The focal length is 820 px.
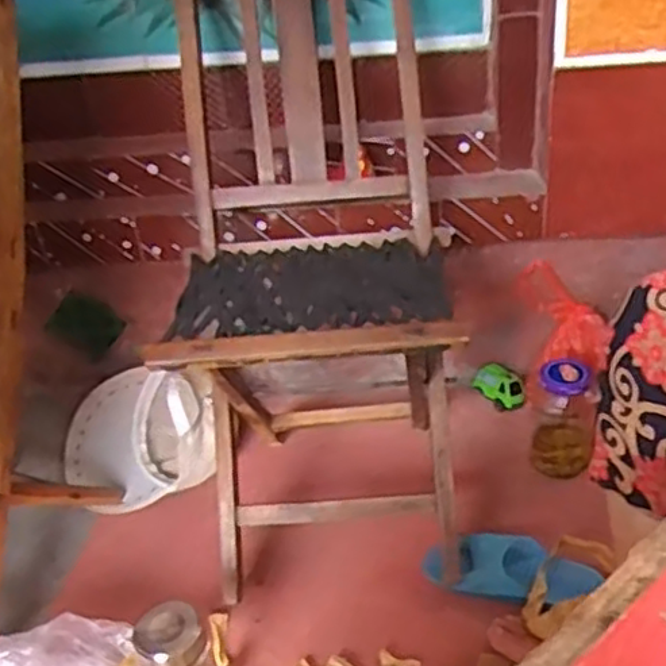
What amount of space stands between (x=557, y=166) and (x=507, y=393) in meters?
0.391

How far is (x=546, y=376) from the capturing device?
112.9 centimetres

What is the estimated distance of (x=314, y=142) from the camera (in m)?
1.074

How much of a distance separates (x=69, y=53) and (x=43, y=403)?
1.990 feet

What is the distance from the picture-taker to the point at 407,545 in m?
1.076

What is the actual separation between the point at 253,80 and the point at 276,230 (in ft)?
0.733

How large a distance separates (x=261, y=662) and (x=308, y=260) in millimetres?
505

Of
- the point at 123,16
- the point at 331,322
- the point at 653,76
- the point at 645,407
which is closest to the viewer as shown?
the point at 645,407

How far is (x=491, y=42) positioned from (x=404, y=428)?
2.018 feet

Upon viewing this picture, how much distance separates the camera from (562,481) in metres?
1.221

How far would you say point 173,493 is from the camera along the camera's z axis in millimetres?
1213

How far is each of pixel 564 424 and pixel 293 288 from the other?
1.591 ft

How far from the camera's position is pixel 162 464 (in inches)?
51.29

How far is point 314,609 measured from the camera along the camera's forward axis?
1052 mm

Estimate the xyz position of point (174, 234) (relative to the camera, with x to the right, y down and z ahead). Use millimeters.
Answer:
(-236, -148, 1250)

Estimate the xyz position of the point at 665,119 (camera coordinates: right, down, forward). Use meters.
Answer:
(0.444, -0.285, 1.083)

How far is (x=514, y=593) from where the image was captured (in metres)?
1.021

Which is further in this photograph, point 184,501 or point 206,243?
point 184,501

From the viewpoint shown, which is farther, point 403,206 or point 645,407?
point 403,206

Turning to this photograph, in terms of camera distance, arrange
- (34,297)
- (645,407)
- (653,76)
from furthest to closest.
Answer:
(34,297) → (653,76) → (645,407)

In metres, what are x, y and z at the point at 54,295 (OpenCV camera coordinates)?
(-0.437, -0.059, 1.321)

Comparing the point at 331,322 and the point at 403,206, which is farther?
the point at 403,206

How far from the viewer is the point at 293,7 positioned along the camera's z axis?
3.499ft
